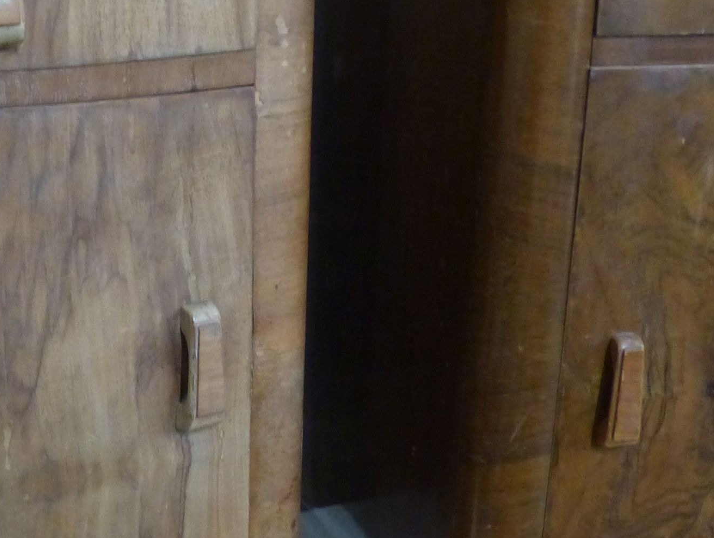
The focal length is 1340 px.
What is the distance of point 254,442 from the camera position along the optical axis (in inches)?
29.4

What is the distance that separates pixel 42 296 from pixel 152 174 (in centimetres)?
8

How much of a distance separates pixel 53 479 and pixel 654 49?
0.39 meters

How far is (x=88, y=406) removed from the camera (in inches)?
27.1

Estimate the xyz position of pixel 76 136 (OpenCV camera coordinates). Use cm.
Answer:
(-13, -6, 64)

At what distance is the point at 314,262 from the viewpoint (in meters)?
0.98

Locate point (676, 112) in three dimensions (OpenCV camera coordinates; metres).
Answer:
(0.18, -0.09, 0.75)

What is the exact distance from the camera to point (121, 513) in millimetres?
714

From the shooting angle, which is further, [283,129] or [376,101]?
[376,101]

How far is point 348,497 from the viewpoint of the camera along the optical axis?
3.17ft

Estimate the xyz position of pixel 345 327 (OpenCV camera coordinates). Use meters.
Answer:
(-0.01, 0.04, 0.95)

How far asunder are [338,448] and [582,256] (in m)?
0.29

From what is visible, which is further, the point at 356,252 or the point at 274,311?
the point at 356,252

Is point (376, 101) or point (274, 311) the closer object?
point (274, 311)

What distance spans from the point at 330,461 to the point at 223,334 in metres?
0.30

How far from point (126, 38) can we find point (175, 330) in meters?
0.15

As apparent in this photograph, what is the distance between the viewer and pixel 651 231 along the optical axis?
770mm

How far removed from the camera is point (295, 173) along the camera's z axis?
2.35 ft

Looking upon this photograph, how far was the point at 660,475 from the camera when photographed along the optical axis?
0.83 meters

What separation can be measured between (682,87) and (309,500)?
17.9 inches

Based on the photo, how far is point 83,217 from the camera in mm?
656
